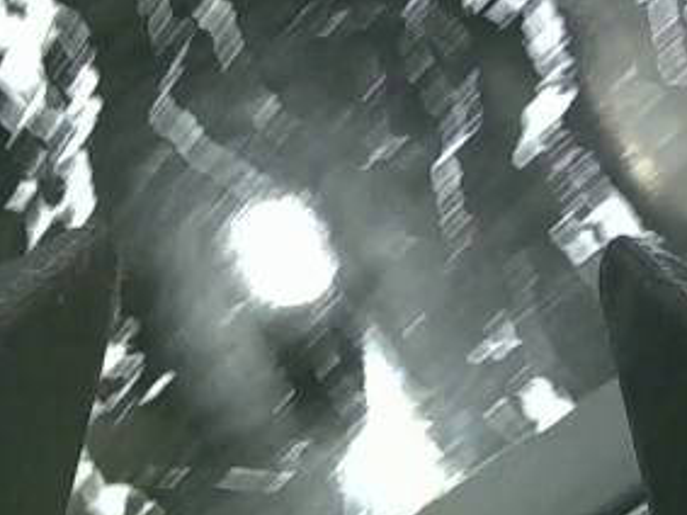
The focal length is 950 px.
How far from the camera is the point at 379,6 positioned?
268mm

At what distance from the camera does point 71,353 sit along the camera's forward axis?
0.132 metres

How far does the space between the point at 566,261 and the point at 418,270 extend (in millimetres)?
44

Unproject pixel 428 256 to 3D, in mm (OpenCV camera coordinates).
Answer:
(24, -1, 268)

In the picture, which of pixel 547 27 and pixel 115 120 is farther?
pixel 547 27

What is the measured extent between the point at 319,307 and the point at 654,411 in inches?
5.62

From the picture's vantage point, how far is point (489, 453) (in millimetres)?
269

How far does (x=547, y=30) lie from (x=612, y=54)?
0.072ft

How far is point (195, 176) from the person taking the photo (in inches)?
10.16

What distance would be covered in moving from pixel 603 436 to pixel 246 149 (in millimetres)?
131

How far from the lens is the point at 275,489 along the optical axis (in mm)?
260

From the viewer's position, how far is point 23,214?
250 millimetres

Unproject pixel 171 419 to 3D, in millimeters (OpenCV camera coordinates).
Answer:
(-45, 42, 255)

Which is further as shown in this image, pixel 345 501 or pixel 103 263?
pixel 345 501

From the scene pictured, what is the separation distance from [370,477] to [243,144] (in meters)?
0.096

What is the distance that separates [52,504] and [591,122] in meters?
0.200

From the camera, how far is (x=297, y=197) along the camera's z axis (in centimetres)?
26.2

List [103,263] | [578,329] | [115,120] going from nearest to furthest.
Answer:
[103,263]
[115,120]
[578,329]

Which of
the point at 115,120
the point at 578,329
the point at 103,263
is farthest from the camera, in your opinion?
the point at 578,329

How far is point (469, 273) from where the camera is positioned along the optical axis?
0.270m

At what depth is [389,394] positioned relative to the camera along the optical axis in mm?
265

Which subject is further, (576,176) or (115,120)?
(576,176)

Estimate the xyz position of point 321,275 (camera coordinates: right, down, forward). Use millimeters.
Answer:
(-6, 4, 263)
